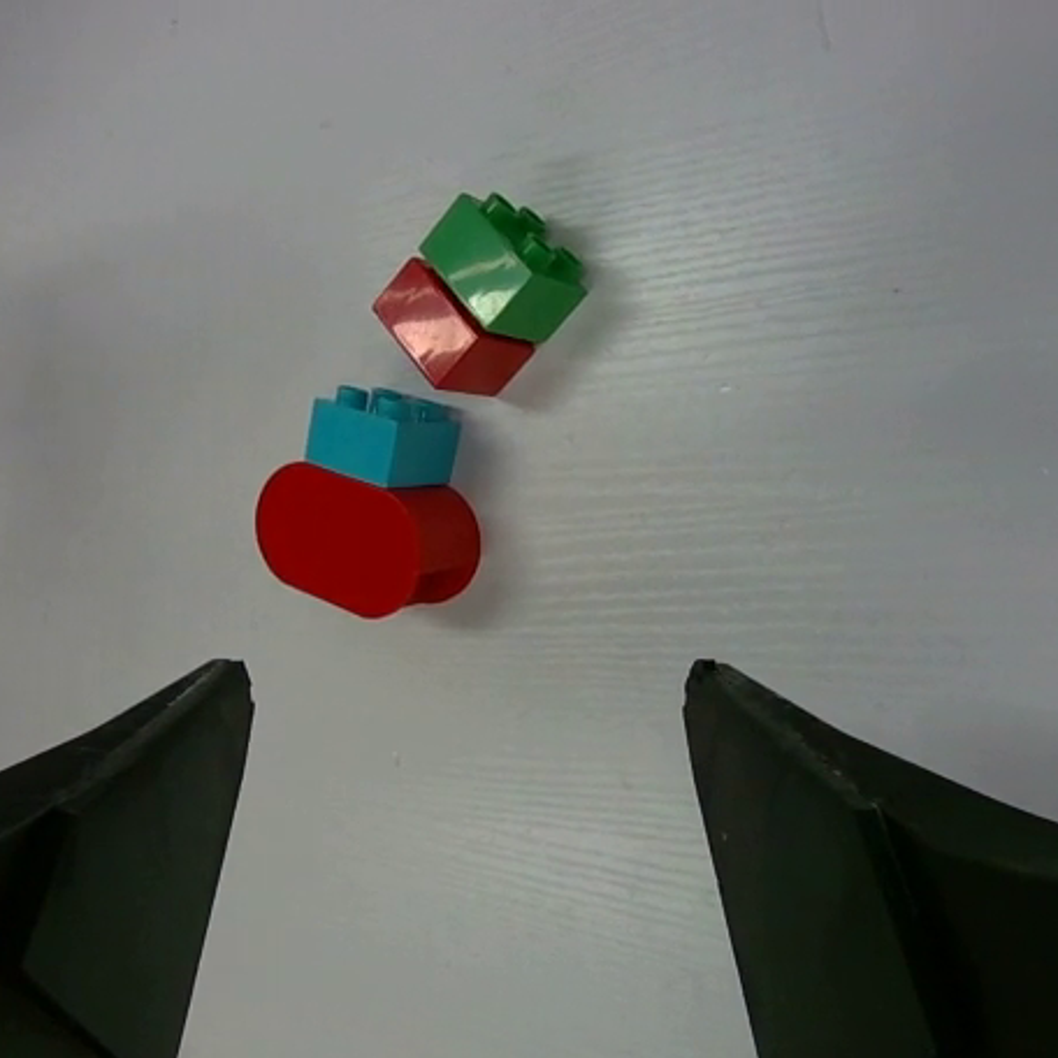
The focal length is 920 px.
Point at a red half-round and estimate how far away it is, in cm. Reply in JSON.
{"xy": [374, 551], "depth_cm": 25.6}
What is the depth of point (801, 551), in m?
0.224
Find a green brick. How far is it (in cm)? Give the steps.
Pixel: (520, 284)
Edge pixels: (452, 206), (559, 325)
Size in pixels = √((559 - 452)² + (325 - 206)²) = 160 px
True size ≈ 4.2 cm
Depth = focal length × true size / size in pixels = 920 × 4.2 / 160 = 24.1 cm
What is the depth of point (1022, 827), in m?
0.078
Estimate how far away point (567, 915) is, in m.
0.269
